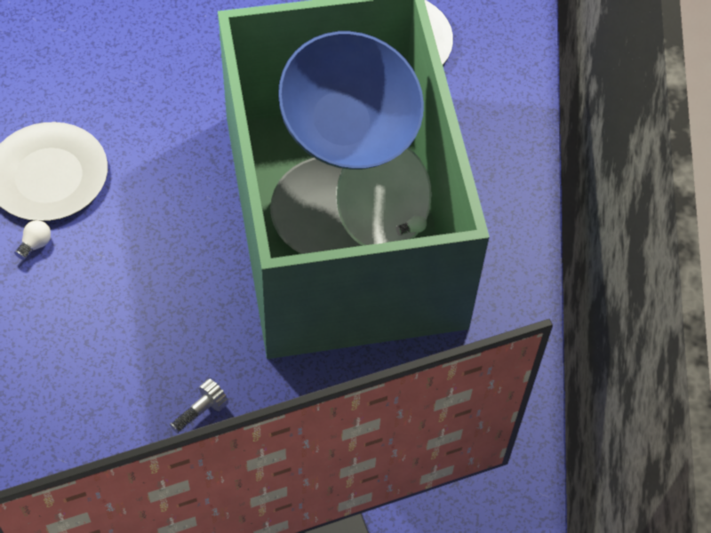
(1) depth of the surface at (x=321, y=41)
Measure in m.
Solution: 1.67 m
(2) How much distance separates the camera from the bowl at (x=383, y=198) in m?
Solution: 1.76 m
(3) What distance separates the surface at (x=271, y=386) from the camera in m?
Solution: 1.68 m
